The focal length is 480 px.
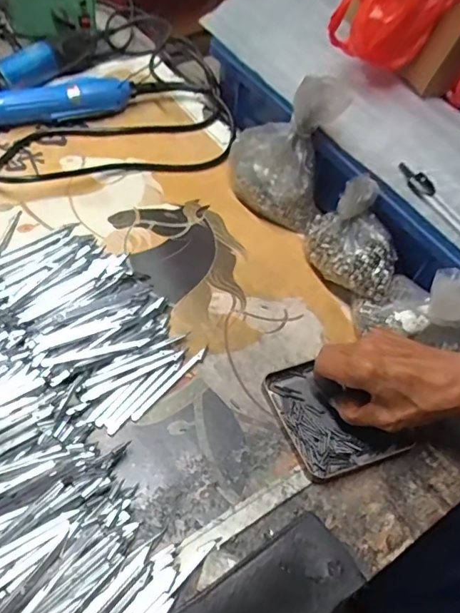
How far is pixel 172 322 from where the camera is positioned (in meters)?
0.438

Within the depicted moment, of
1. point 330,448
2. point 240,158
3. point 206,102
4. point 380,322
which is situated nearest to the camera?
point 330,448

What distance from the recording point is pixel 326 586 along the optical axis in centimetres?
31.1

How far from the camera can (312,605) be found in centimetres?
30.2

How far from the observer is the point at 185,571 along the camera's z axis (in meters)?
0.306

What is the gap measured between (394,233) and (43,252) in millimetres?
323

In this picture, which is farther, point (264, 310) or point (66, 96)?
point (66, 96)

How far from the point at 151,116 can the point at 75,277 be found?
298mm

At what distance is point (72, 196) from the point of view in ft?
1.691

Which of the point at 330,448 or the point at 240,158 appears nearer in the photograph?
the point at 330,448

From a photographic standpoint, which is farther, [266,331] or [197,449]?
[266,331]

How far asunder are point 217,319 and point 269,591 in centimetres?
22.9

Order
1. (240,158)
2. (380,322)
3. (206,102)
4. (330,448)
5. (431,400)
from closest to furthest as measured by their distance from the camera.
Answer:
(431,400)
(330,448)
(380,322)
(240,158)
(206,102)

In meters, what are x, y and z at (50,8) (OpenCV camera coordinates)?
(-0.237, -0.380, 0.656)

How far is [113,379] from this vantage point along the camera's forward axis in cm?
38.4

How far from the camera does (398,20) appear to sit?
507 mm

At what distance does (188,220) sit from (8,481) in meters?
0.321

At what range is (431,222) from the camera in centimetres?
45.6

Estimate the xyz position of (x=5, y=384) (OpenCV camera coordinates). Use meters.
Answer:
(-0.166, 0.058, 0.333)

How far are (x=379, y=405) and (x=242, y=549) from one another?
0.143m

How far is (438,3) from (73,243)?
1.273 ft

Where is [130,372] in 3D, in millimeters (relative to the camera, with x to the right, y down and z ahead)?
(-84, 57, 391)

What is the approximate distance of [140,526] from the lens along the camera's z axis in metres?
0.319
